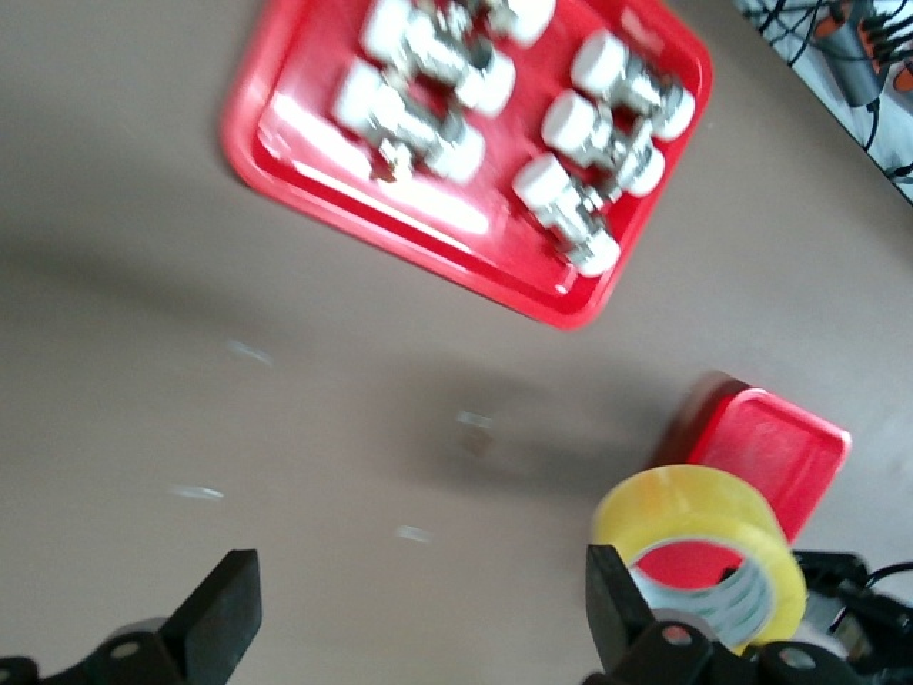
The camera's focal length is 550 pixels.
Wrist camera up/down from the tool axis toward the red tray at (471, 234): up
the tape fingertip range: 21.6 cm
axial distance tip to the red tray at (471, 234): 31.1 cm
sideways move to the red tray at (471, 234): right 1.9 cm
